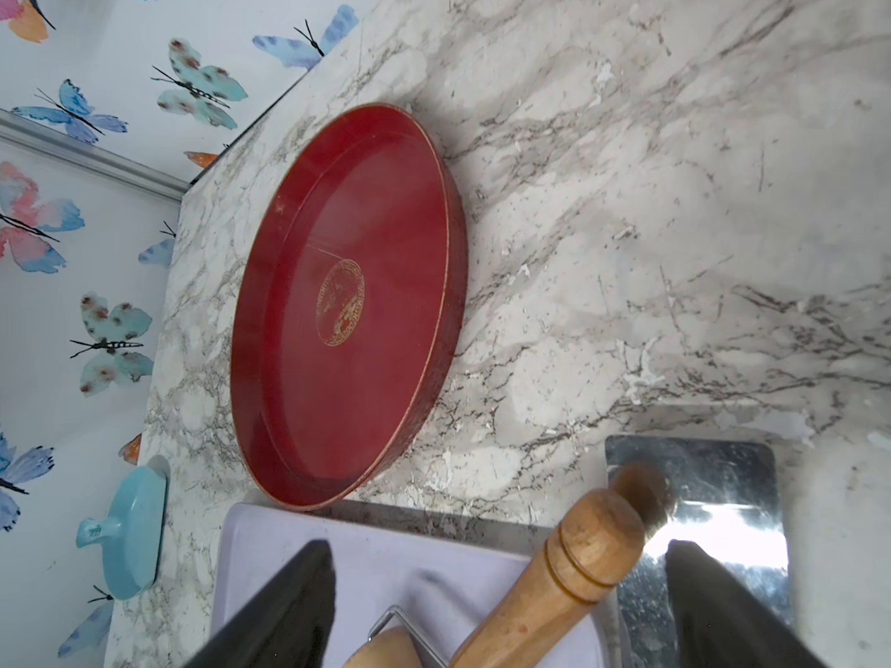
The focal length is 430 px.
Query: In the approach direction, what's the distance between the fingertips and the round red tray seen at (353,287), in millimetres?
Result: about 265 millimetres
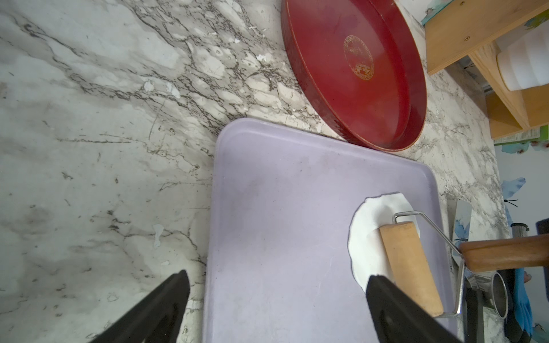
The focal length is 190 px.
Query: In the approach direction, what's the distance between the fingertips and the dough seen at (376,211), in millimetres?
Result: about 154 millimetres
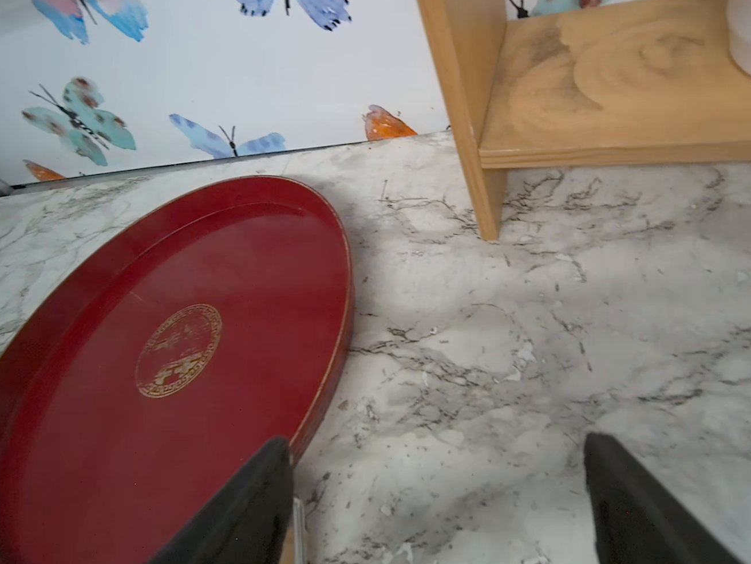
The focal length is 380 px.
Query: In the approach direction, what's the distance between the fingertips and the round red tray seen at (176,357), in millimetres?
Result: about 159 millimetres
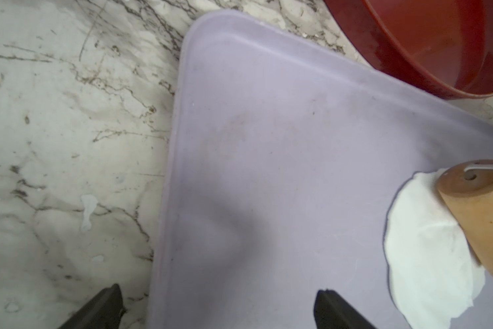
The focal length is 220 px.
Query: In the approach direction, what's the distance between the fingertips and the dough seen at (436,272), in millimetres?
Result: about 56 millimetres
